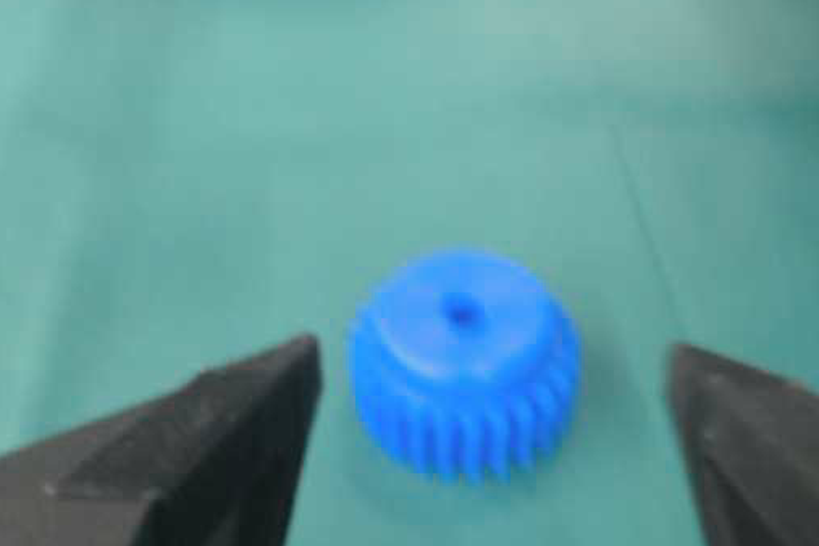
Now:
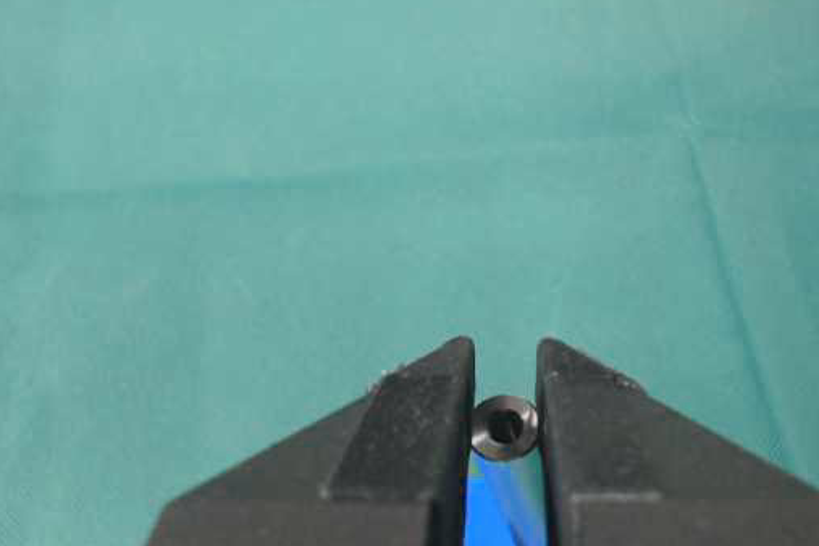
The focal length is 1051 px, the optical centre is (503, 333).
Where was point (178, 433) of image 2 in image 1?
[251, 273]
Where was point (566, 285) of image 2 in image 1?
[521, 195]
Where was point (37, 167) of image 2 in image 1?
[150, 124]
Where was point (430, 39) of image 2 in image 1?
[429, 56]
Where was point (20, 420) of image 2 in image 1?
[140, 264]
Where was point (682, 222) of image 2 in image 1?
[603, 162]
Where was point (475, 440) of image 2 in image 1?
moved
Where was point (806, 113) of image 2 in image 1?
[692, 103]
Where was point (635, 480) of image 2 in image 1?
on the gripper
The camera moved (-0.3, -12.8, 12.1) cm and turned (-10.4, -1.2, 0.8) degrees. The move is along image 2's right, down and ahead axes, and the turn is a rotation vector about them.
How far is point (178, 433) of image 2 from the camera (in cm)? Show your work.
In image 1: (251, 273)
Lens distortion: small
Corrected for the turn = (251, 273) rotated by (10.4, 1.2, -0.8) degrees = (266, 82)
Shift in y = 82 − 433 = -351 px
Pixels from centre = 82 − 333 = -251 px
Depth = (focal length × move down − pixels from centre × move ahead) / shift = (1051 × (-12.8) − (-251) × 12.1) / (-351) = (-13452.8 − (-3037.1)) / (-351) = -10415.7 / (-351) = 29.7 cm
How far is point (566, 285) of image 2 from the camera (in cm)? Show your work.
In image 1: (521, 195)
Lens distortion: small
Corrected for the turn = (521, 195) rotated by (10.4, 1.2, -0.8) degrees = (541, -7)
Shift in y = -7 − 285 = -292 px
Pixels from centre = -7 − 333 = -340 px
Depth = (focal length × move down − pixels from centre × move ahead) / shift = (1051 × (-12.8) − (-340) × 12.1) / (-292) = (-13452.8 − (-4114)) / (-292) = -9338.8 / (-292) = 32.0 cm
